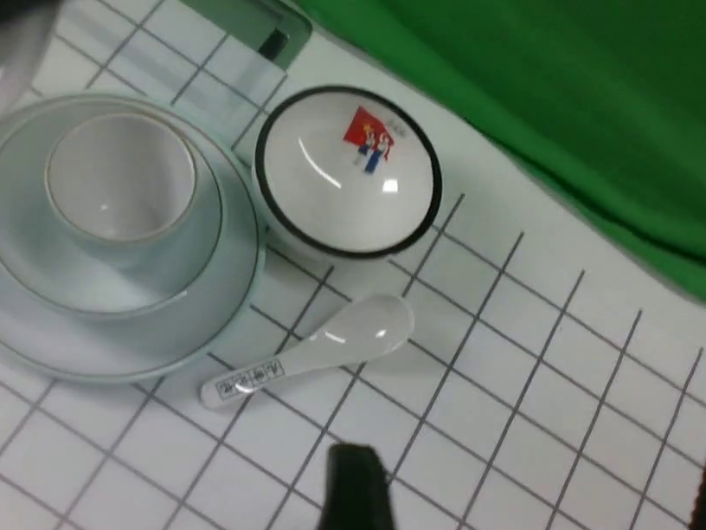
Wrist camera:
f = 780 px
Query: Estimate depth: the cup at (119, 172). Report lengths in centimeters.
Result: 39.2 centimeters.
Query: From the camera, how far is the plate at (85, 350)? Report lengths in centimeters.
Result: 42.9 centimeters.
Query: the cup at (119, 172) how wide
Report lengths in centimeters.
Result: 7.1 centimeters.
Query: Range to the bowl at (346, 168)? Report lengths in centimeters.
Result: 49.0 centimeters.
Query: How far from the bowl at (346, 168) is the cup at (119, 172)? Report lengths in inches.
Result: 6.3 inches.
